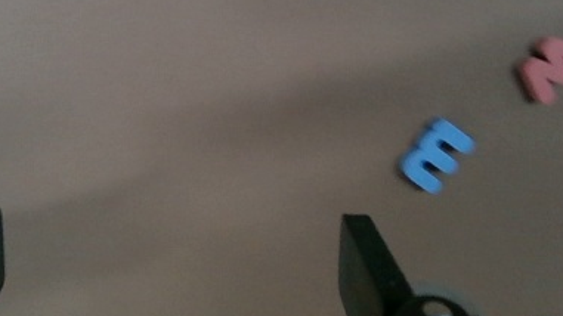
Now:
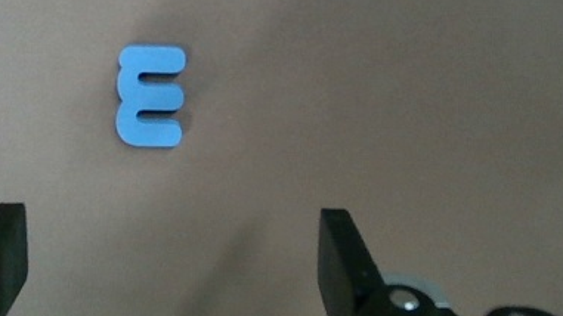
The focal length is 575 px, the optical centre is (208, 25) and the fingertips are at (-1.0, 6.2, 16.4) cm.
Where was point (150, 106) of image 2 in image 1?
[433, 161]
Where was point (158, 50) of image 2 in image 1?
[459, 133]
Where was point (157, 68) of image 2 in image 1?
[452, 143]
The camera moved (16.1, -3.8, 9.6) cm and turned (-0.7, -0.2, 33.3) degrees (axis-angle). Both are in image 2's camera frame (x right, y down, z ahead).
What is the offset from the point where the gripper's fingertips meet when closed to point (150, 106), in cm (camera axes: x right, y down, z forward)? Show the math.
In image 1: (433, 161)
Lens distortion: small
Without the rotation = (433, 161) rotated by (0.7, 0.2, -33.3) degrees = (471, 8)
Shift in x = 471 − 150 = 321 px
Pixels from centre = 471 − 208 = 263 px
Depth = (focal length × move right − pixels from centre × move ahead) / shift = (575 × 16.1 − 263 × 9.6) / 321 = (9257.5 − 2524.8) / 321 = 6732.7 / 321 = 21.0 cm
Right of the camera = (x − centre x) × depth / focal length = (150 − 208) × 21.0 / 575 = -2.1 cm
Down from the camera = (y − centre y) × depth / focal length = (106 − 25) × 21.0 / 575 = 3.0 cm
Offset = (right, down, depth) − fingertips = (-2.1, 3.0, 21.0) − (-1.0, 6.2, 16.4) = (-1.1, -3.2, 4.6) cm
Would the fingertips close on that exact spot? no
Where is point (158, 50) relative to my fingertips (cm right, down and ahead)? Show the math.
In image 1: (459, 133)
Lens distortion: small
Without the rotation = (459, 133) rotated by (0.7, 0.2, -33.3) degrees = (477, -30)
Shift in x = 477 − 158 = 319 px
Pixels from centre = 477 − 208 = 269 px
Depth = (focal length × move right − pixels from centre × move ahead) / shift = (575 × 16.1 − 269 × 9.6) / 319 = (9257.5 − 2582.4) / 319 = 6675.1 / 319 = 20.9 cm
Right of the camera = (x − centre x) × depth / focal length = (158 − 208) × 20.9 / 575 = -1.8 cm
Down from the camera = (y − centre y) × depth / focal length = (50 − 25) × 20.9 / 575 = 0.9 cm
Offset = (right, down, depth) − fingertips = (-1.8, 0.9, 20.9) − (-1.0, 6.2, 16.4) = (-0.8, -5.3, 4.5) cm
Would the fingertips close on that exact spot? no
